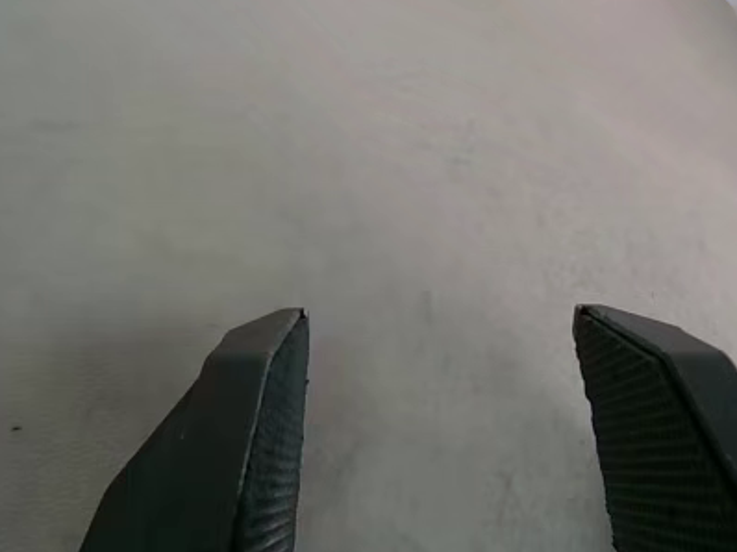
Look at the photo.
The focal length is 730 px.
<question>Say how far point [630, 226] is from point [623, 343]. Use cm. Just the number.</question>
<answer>18.3</answer>
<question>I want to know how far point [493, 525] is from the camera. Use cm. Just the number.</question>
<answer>13.9</answer>
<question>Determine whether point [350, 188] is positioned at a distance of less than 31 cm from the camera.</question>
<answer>yes</answer>
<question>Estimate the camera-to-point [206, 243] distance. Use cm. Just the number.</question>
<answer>13.4</answer>
